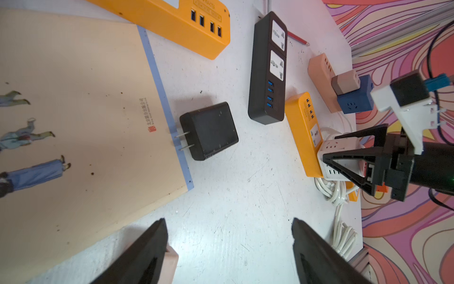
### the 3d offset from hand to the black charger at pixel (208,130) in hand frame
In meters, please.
left 0.020, up 0.022, forward 0.088

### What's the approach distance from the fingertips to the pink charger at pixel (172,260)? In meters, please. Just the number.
0.013

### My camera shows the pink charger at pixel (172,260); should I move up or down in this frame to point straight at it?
down

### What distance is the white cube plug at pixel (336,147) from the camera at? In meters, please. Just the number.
0.280

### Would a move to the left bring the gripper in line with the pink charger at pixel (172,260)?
yep

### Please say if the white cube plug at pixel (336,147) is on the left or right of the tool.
right

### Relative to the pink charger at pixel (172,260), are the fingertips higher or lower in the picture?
higher

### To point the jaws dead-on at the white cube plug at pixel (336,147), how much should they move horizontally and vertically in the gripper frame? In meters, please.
right 0.191, down 0.049

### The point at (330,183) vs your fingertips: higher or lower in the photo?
higher

